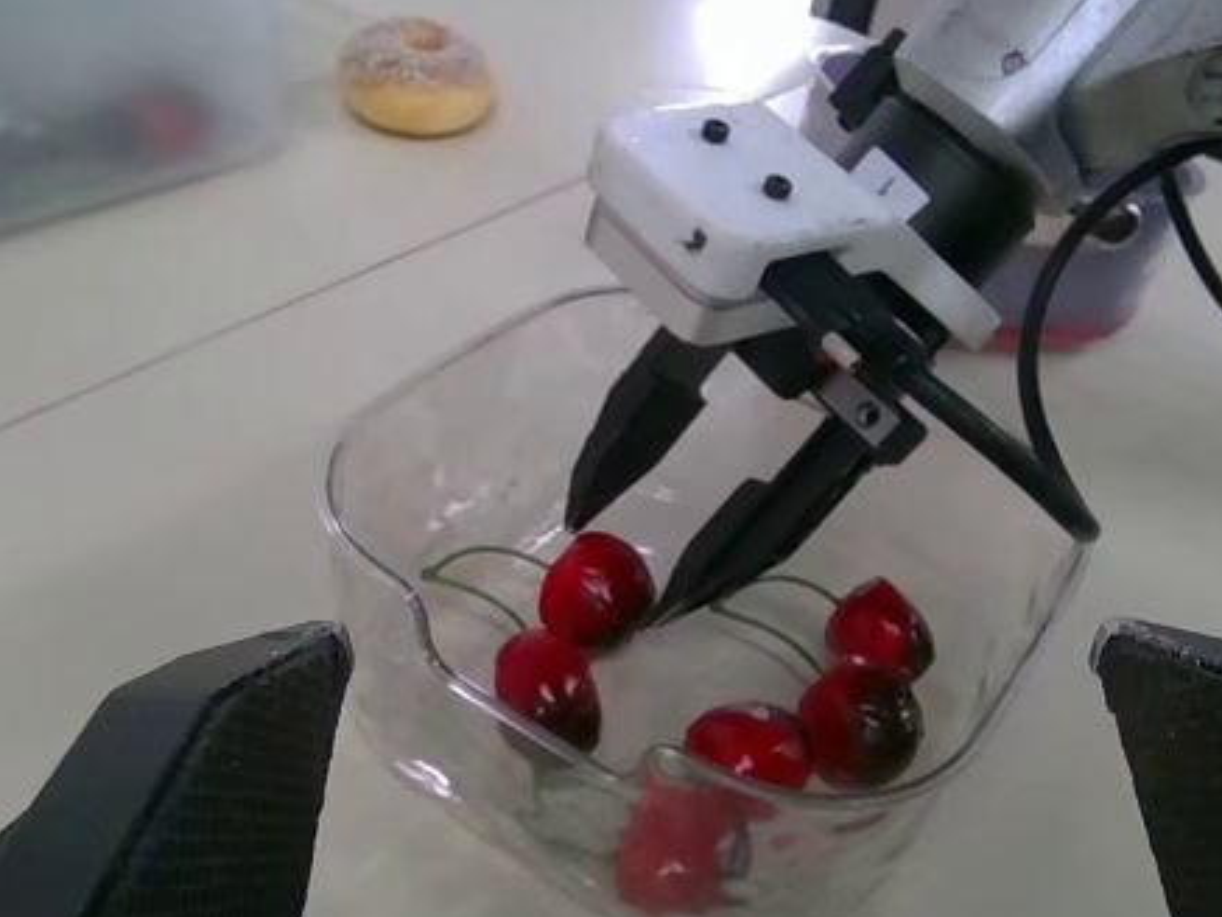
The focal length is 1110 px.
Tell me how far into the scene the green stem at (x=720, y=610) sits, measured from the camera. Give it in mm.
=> 301mm
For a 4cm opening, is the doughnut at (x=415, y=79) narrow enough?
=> no
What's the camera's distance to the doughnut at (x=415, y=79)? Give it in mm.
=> 528mm
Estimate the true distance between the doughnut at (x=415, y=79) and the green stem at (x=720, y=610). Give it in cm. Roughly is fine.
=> 36cm
